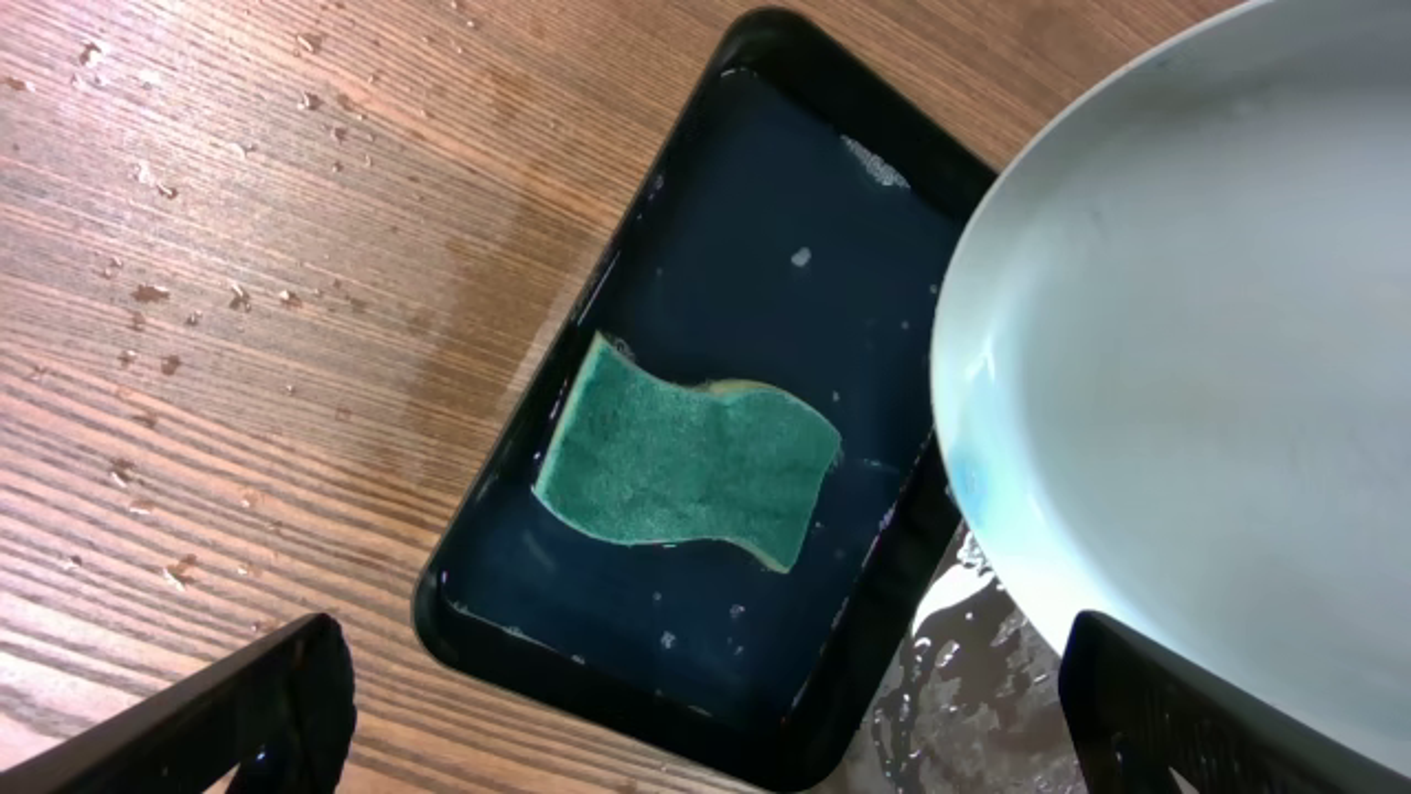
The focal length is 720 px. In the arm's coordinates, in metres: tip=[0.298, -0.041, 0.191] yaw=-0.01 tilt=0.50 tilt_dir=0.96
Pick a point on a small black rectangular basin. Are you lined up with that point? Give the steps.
Small black rectangular basin: at (770, 263)
Spot straight below the gripper: (563, 467)
Offset right in the image ≈ 0.091 m
Offset up in the image ≈ 0.083 m
Image right, in the arm's axes = (cos(yaw), sin(yaw)) = (cos(-0.01), sin(-0.01)) = (1.000, -0.010)
Image up, in the arm's axes = (-sin(yaw), cos(yaw)) = (0.010, 1.000)
Move = offset right × image right + offset up × image up = 0.091 × (1.000, -0.010) + 0.083 × (0.010, 1.000) = (0.092, 0.082) m
New position = tip + move = (0.298, -0.041) + (0.092, 0.082) = (0.390, 0.041) m
Length of the move = √(0.092² + 0.082²) = 0.123 m
Lined up (within 0.02 m)? 0.123 ≥ 0.02, so no
